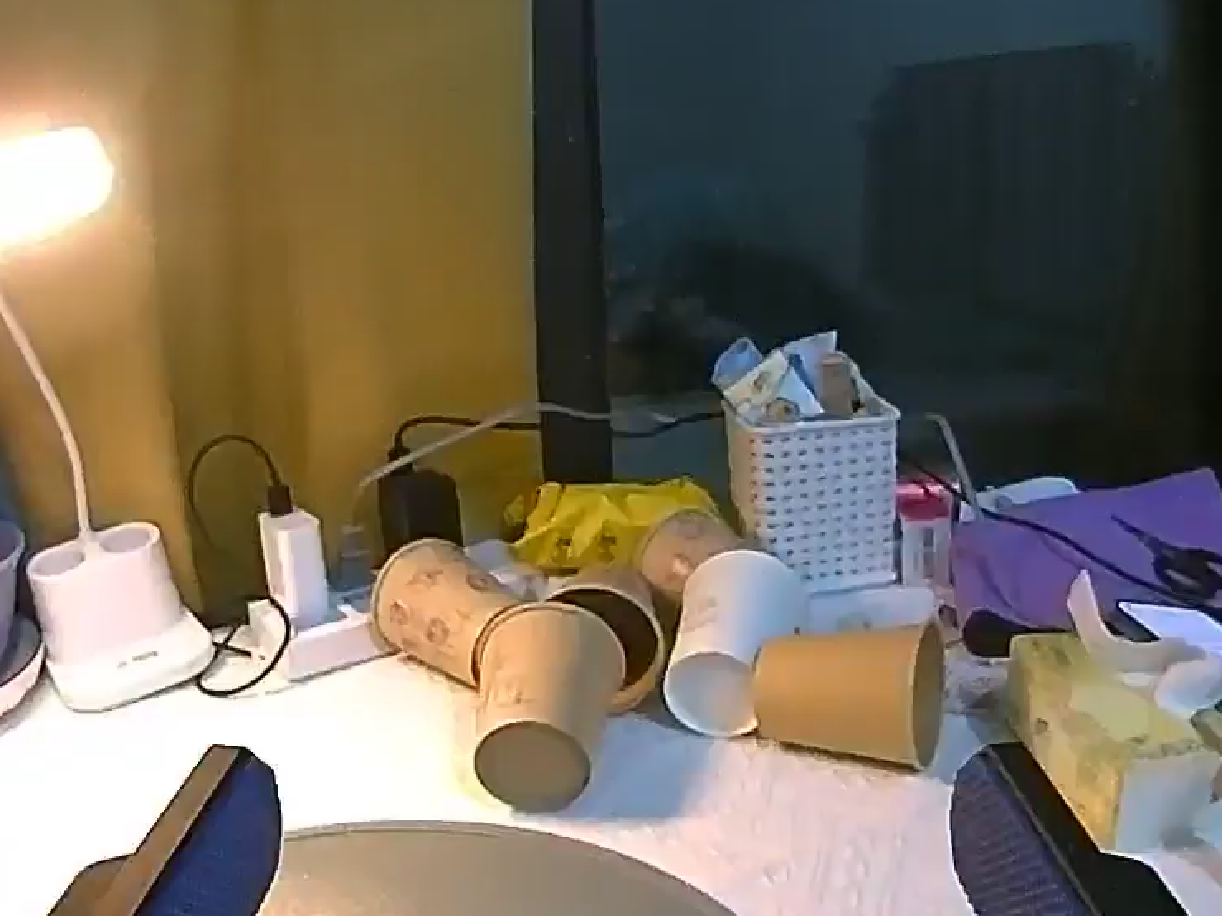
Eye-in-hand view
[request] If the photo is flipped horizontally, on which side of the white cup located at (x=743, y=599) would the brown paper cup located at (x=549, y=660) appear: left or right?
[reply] Right
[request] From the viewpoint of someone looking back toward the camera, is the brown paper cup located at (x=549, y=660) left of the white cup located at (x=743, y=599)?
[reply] No
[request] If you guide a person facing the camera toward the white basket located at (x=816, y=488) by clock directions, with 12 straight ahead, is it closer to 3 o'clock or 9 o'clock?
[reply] 9 o'clock
